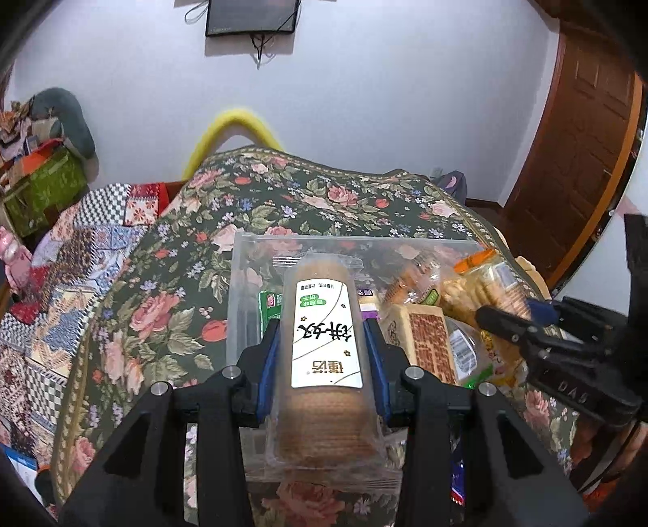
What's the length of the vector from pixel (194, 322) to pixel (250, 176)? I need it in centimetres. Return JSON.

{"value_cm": 28.6}

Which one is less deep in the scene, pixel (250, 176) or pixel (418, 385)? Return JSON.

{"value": "pixel (418, 385)"}

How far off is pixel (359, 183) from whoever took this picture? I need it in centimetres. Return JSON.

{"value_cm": 52.0}

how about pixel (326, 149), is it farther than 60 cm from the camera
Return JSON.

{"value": true}

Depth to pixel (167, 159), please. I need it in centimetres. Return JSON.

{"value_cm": 104.9}

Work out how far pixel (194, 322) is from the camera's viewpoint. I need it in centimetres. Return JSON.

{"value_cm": 20.0}

